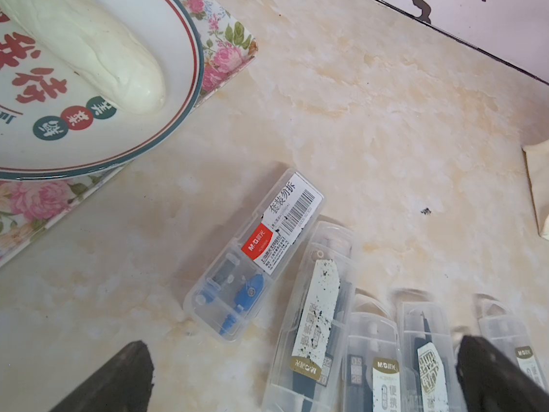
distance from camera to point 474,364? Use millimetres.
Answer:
87 mm
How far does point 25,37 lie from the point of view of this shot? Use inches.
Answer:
9.2 in
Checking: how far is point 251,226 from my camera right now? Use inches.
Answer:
9.3 in
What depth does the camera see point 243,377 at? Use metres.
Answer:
0.217 m
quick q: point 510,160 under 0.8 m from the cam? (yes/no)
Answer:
yes
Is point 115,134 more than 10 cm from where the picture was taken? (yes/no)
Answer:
yes
